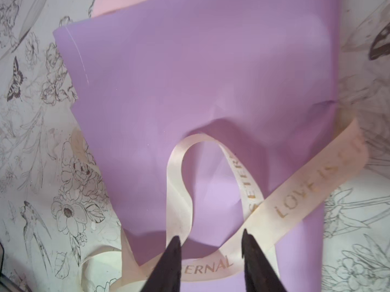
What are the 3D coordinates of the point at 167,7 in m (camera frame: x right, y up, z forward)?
(-0.022, 0.108, 0.152)

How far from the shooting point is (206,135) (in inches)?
5.73

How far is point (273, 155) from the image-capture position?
135 millimetres

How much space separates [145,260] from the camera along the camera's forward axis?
187 millimetres

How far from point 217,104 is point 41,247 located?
0.428m

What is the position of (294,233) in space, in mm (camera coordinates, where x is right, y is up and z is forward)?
(71, -58, 126)

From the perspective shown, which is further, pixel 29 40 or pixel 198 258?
pixel 29 40

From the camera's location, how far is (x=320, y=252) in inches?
5.26

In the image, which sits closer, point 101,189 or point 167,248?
point 167,248

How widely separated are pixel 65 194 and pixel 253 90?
13.48 inches

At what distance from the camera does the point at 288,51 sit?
11.8 centimetres

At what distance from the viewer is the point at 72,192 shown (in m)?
0.317

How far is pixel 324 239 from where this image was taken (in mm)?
142

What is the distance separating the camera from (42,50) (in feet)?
1.150

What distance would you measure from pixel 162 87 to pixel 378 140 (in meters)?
0.173

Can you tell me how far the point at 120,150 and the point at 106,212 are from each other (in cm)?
12.0

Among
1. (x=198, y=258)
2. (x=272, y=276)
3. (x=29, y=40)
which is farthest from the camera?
(x=29, y=40)

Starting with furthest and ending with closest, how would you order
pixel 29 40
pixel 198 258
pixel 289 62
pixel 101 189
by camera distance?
pixel 29 40 → pixel 101 189 → pixel 198 258 → pixel 289 62

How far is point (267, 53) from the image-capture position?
0.401 feet

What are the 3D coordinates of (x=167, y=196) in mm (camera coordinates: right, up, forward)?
(-24, -43, 172)

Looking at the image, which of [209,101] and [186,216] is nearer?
[209,101]

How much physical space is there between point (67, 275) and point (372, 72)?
0.472 m

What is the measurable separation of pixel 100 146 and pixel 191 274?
0.512ft
